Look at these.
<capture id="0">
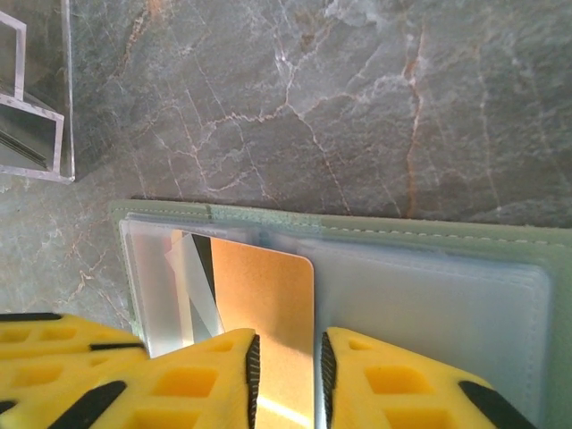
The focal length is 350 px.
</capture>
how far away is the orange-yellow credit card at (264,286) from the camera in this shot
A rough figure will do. Around 106 mm.
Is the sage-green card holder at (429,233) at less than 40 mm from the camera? No.
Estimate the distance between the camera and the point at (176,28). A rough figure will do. Around 108 mm.
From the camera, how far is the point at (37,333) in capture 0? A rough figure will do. Around 111 mm.
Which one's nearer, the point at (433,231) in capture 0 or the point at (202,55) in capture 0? The point at (433,231) in capture 0.
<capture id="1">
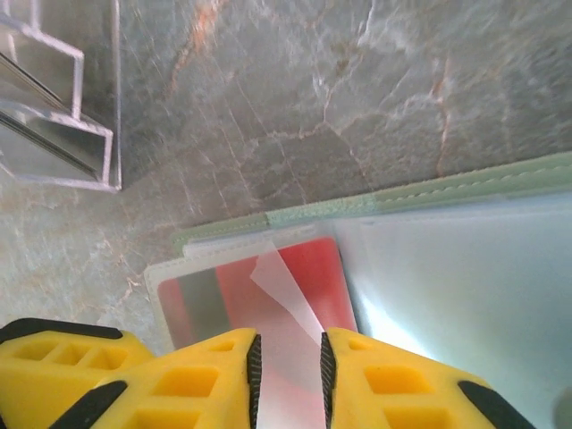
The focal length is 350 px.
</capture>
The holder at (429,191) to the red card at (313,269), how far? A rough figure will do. Around 38 mm.
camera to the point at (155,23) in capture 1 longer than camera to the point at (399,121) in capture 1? Yes.
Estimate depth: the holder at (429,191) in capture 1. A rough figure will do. Around 90 mm.
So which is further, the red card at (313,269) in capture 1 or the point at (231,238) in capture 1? The point at (231,238) in capture 1.
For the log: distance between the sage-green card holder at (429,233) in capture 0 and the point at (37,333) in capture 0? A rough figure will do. Around 122 mm.
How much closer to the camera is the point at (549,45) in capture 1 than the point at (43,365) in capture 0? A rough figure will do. 25 mm.
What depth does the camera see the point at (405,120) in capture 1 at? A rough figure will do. Around 89 mm.
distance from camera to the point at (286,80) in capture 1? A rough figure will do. Around 108 mm.
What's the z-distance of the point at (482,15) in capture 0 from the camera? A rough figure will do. Around 64 mm.
